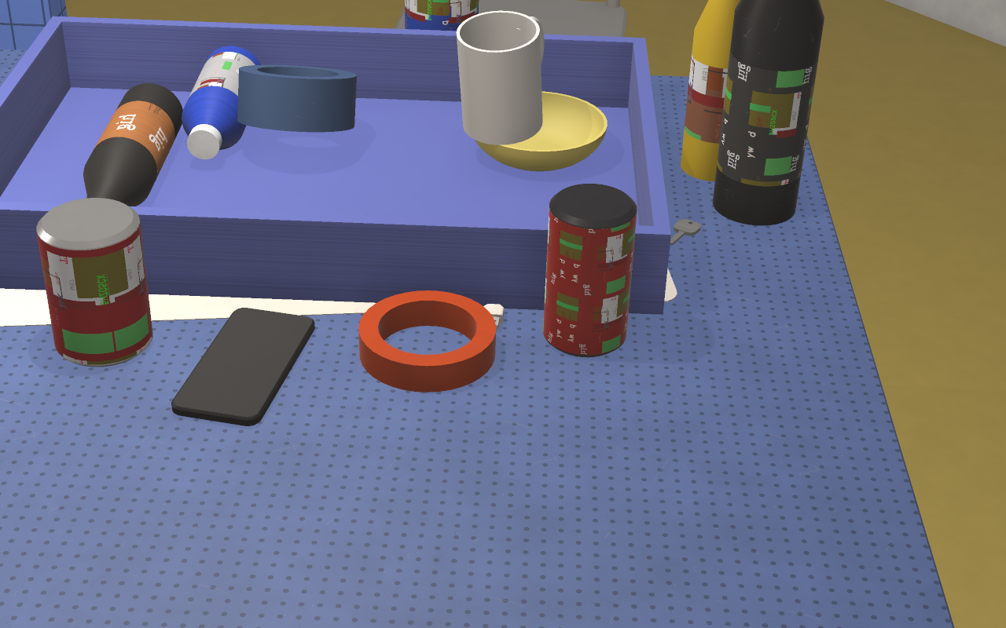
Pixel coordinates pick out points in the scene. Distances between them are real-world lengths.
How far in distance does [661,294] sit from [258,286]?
32.7 cm

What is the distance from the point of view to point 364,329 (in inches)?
45.82

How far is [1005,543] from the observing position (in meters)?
2.397

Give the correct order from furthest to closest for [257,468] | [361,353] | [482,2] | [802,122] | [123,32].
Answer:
[482,2] → [123,32] → [802,122] → [361,353] → [257,468]

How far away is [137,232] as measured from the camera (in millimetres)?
1122

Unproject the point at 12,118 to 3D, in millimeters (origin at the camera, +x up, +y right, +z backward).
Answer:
(179, -449, -1391)

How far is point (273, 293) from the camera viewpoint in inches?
48.70

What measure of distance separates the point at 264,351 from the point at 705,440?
34.1 cm

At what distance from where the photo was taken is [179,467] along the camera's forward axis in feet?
3.462

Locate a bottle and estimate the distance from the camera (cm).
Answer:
(134,145), 133.6 cm

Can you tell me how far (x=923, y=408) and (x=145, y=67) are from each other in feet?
5.409

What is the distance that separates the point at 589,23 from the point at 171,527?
2.110 meters

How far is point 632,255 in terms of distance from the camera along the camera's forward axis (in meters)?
1.154

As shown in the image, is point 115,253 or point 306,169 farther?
point 306,169

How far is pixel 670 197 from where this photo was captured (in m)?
1.407

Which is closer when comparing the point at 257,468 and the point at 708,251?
the point at 257,468

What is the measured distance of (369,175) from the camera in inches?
55.96

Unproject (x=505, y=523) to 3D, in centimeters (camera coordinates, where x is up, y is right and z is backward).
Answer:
(-14.0, 0.2, -101.4)
